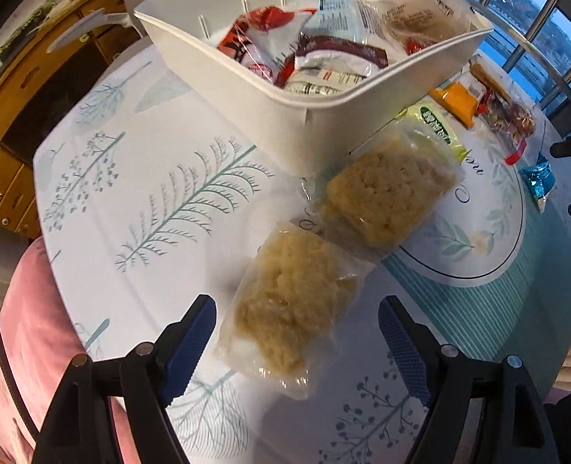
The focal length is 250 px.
* **the tree-print cloth at pixel 153,201 range from camera:** 17.1 cm
* **depth reading for the white plastic bin at pixel 296,120:** 9.9 cm
* **estimated depth of pixel 492,212:** 16.4 cm
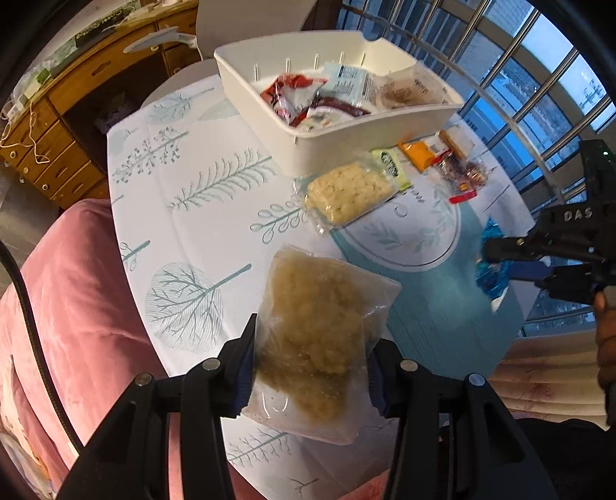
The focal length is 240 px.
* **the pale blue packet at pixel 346,83 range from camera:** 29.6 cm
* **depth reading for pixel 204,185:** 24.9 cm
* **estimated depth of the red-and-white foil wrapper at pixel 287,98:** 24.2 cm
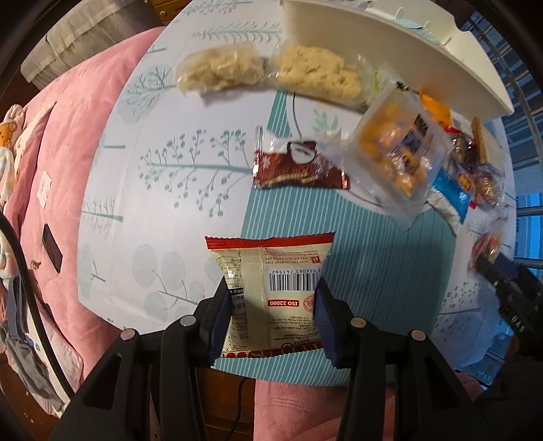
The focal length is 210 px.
* **the barcode at pixel 294,281 range from camera:** 10.0 cm
* **depth reading for the brown packet at pixel 298,169:** 17.2 cm
* **estimated depth of the tablecloth at pixel 356,237:** 17.0 cm
